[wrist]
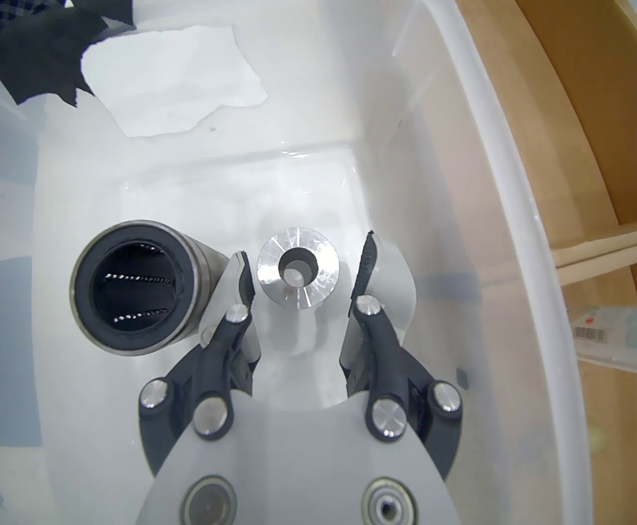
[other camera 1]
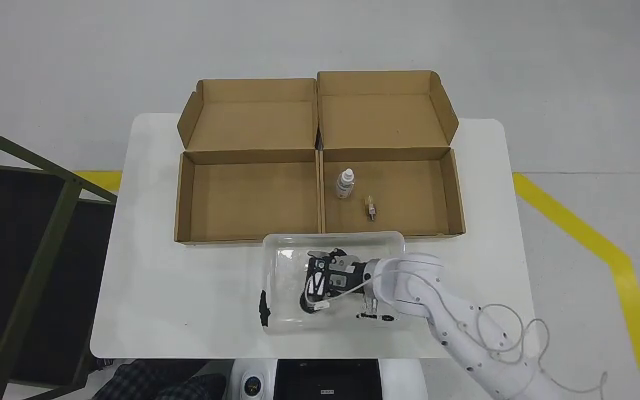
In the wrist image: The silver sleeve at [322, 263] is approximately 3.8 centimeters in width.
